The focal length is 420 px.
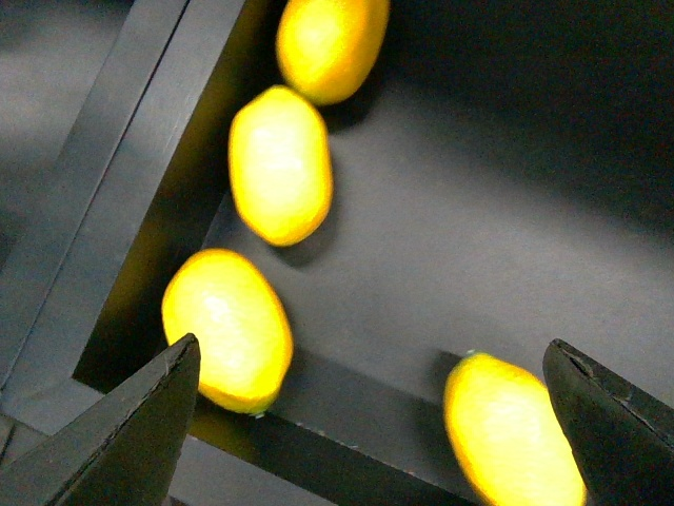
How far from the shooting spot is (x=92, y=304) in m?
0.174

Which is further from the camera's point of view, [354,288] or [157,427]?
[354,288]

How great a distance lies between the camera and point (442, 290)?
0.773 feet

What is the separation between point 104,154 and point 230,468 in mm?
143

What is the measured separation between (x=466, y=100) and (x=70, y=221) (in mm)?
222

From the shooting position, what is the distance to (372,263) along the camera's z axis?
0.239m

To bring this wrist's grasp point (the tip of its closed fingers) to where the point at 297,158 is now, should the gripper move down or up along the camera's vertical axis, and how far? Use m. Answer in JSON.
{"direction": "up", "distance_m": 0.069}

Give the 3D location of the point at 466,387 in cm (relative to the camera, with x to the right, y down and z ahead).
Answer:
(5.7, 5.7, 18.5)

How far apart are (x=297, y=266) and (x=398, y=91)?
0.122 meters

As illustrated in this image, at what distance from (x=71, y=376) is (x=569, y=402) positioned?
179 millimetres

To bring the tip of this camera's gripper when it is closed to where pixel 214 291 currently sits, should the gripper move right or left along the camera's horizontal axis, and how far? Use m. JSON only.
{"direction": "left", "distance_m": 0.063}

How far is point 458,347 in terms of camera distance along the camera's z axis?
0.230 metres

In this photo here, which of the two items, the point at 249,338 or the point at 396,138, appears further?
the point at 396,138

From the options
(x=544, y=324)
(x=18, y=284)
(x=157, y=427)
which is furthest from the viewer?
(x=544, y=324)

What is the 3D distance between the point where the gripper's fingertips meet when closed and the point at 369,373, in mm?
136

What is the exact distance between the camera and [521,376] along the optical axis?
184 millimetres

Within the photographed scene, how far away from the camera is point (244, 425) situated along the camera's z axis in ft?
0.645

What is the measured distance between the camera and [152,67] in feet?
0.617

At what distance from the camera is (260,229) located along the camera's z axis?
0.205 meters

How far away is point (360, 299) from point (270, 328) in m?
0.061

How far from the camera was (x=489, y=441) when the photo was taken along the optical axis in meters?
0.174

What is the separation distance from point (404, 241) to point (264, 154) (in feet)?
0.308

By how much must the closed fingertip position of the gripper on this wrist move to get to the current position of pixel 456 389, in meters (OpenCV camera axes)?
(0.046, 0.037, 0.088)

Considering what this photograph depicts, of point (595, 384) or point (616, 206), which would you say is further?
point (616, 206)

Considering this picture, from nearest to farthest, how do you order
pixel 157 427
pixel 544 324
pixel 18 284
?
1. pixel 157 427
2. pixel 18 284
3. pixel 544 324

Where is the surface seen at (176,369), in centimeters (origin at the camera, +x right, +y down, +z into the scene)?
(-3.3, 2.3, 8.5)

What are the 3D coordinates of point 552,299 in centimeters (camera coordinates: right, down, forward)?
(12.0, 2.3, 23.4)
